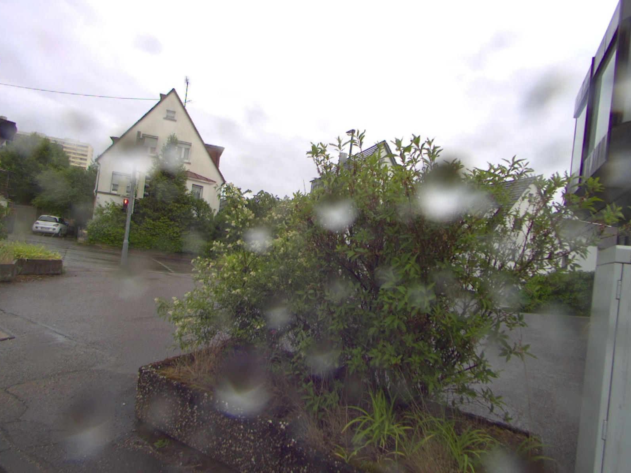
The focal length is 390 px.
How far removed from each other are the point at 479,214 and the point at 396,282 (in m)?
0.51

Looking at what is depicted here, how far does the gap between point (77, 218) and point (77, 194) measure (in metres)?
2.93

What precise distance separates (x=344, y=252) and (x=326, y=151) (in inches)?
29.2

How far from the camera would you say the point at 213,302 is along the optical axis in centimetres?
761

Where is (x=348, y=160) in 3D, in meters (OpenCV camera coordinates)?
(0.21, -0.47, 2.52)

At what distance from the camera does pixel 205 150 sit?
27786 mm

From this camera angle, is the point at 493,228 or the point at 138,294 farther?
the point at 138,294

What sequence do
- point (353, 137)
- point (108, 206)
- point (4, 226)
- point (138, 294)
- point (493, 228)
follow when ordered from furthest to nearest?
point (108, 206) → point (4, 226) → point (138, 294) → point (353, 137) → point (493, 228)

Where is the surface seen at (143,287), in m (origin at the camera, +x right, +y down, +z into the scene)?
(-3.75, 1.07, 8.26)

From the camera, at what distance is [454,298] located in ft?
7.36

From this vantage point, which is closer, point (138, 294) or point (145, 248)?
point (138, 294)

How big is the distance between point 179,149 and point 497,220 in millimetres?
25335

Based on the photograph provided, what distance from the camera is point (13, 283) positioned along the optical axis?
6828 mm

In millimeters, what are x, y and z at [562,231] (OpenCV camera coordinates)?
(1357, -24, 2227)

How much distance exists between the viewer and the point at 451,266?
2.12 m

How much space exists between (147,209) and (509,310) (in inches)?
965

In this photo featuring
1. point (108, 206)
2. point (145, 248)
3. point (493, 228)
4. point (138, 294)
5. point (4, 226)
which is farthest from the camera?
point (108, 206)

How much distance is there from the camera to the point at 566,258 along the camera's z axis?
7.09ft

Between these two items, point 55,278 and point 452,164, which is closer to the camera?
point 452,164

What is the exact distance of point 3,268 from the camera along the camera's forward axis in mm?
6655

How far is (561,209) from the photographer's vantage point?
2.19 metres

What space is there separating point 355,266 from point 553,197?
1.11 m

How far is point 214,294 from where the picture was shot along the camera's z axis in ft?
28.4
